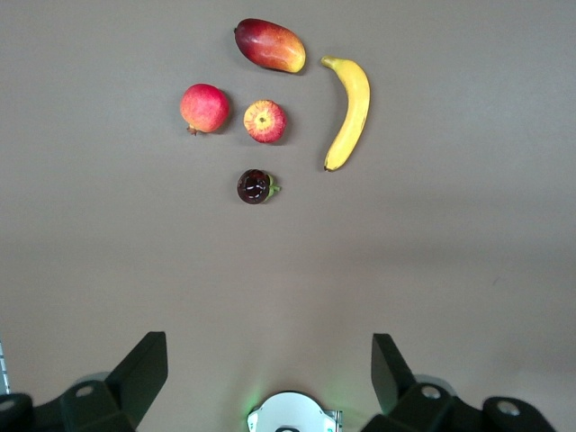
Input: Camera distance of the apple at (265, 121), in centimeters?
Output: 56.6 cm, roughly.
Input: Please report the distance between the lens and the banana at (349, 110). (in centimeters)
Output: Looks like 58.0 cm.
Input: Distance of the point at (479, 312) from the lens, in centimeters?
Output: 67.2 cm or so.
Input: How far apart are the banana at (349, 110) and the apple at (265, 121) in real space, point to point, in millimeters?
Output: Somewhere around 142 mm.
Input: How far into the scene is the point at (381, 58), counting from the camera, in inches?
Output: Depth: 23.2 in.
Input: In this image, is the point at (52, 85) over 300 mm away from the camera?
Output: Yes
